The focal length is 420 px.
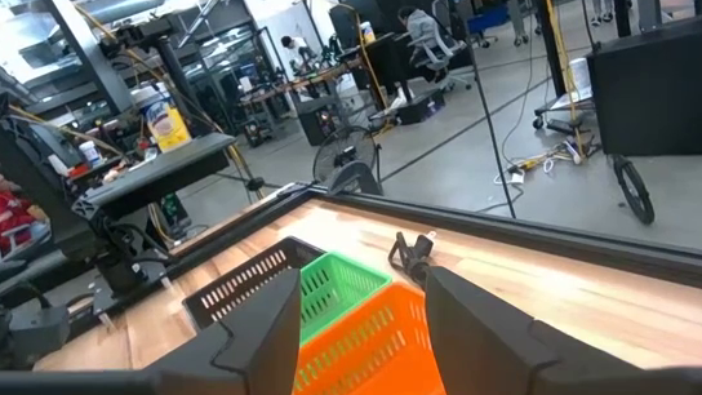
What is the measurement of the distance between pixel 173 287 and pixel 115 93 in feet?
1.935

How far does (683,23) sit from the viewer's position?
6.668ft

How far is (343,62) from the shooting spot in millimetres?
4880

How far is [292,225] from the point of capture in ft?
2.398

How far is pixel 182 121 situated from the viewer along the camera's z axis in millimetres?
1387

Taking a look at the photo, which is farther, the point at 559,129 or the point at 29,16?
the point at 29,16

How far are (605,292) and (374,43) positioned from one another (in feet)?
15.323

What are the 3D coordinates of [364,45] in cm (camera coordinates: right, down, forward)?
(13.9, -167.1, 468.8)

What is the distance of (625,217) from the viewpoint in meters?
1.840

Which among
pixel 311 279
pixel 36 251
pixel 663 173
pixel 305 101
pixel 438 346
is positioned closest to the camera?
pixel 438 346

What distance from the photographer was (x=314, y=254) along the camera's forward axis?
48.6 centimetres

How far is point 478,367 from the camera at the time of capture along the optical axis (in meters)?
0.078

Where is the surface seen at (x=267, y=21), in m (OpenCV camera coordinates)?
(-0.991, -2.077, 4.944)

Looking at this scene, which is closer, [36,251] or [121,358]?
[121,358]

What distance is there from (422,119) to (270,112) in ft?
6.542

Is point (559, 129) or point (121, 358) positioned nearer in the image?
point (121, 358)

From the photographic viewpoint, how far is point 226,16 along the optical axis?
15.907ft

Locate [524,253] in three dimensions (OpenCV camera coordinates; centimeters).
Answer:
(16.9, 5.5, 41.6)

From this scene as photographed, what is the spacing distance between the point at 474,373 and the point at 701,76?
2.387 metres

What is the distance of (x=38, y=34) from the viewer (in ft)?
13.241

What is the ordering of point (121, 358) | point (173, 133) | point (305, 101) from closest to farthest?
1. point (121, 358)
2. point (173, 133)
3. point (305, 101)

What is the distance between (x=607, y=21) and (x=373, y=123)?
2.459 metres

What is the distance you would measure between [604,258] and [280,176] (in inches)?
162.61
